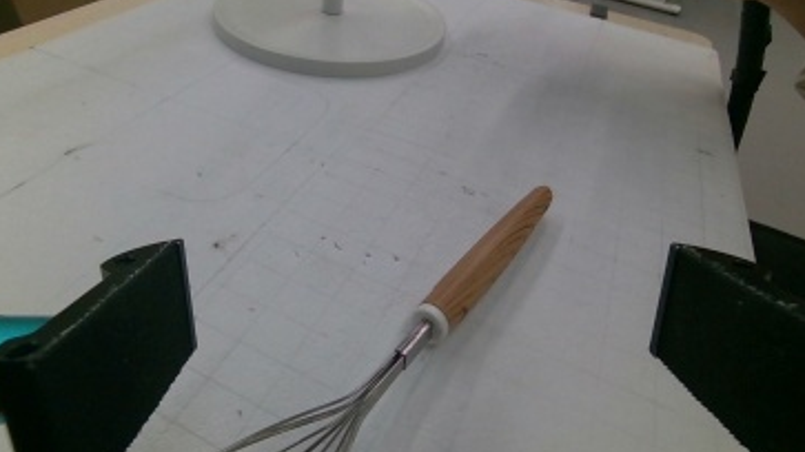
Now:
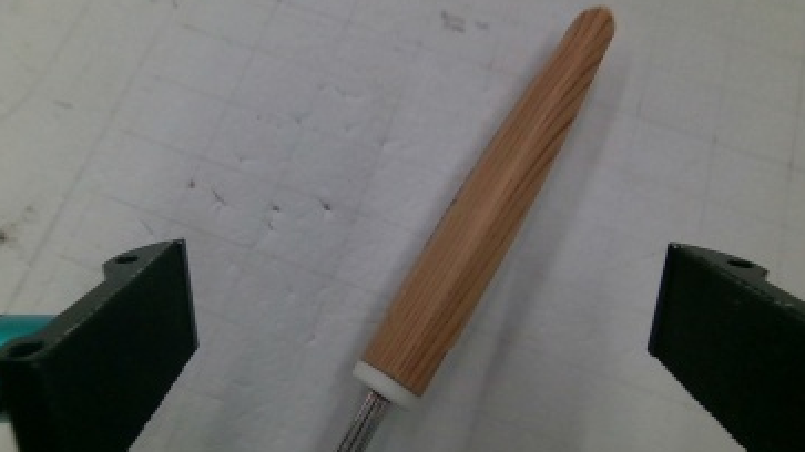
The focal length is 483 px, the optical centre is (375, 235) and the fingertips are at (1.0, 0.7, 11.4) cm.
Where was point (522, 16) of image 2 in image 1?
[506, 193]
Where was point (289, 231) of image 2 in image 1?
[375, 266]
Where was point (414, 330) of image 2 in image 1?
[449, 292]
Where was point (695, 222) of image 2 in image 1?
[606, 295]
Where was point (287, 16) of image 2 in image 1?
[381, 177]
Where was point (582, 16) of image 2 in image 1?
[534, 189]
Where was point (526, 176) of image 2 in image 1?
[508, 238]
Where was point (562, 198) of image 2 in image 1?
[528, 272]
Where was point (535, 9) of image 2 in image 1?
[513, 191]
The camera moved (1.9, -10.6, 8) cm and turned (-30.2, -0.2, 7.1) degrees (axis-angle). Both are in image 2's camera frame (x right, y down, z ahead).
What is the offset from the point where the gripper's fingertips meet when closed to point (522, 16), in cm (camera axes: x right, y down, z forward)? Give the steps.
Same point in image 1: (506, 193)
Lens distortion: small
Corrected for the turn = (506, 193) rotated by (30.2, 0.2, -7.1) degrees = (512, -127)
Disparity in y = -127 - 16 = -143 px
Pixels from centre = -127 - 235 = -362 px
Depth = (focal length * move down - pixels from centre * move ahead) / disparity = (483 * (-10.6) - (-362) * 8) / (-143) = (-5119.8 - (-2896)) / (-143) = -2223.8 / (-143) = 15.6 cm
Right of the camera = (x - centre x) * depth / focal length = (522 - 375) * 15.6 / 483 = 4.7 cm
Down from the camera = (y - centre y) * depth / focal length = (16 - 235) * 15.6 / 483 = -7.1 cm
Offset = (right, down, depth) - fingertips = (4.7, -7.1, 15.6) - (1.0, 0.7, 11.4) = (3.7, -7.8, 4.2) cm
Would closing now pinch that exact spot? no
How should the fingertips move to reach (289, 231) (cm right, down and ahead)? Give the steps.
Same point in image 1: (375, 266)
Lens distortion: small
Corrected for the turn = (375, 266) rotated by (30.2, 0.2, -7.1) degrees = (364, -6)
Disparity in y = -6 - 231 = -237 px
Pixels from centre = -6 - 235 = -241 px
Depth = (focal length * move down - pixels from centre * move ahead) / disparity = (483 * (-10.6) - (-241) * 8) / (-237) = (-5119.8 - (-1928)) / (-237) = -3191.8 / (-237) = 13.5 cm
Right of the camera = (x - centre x) * depth / focal length = (289 - 375) * 13.5 / 483 = -2.4 cm
Down from the camera = (y - centre y) * depth / focal length = (231 - 235) * 13.5 / 483 = -0.1 cm
Offset = (right, down, depth) - fingertips = (-2.4, -0.1, 13.5) - (1.0, 0.7, 11.4) = (-3.4, -0.8, 2.1) cm
Would closing now pinch that exact spot? no
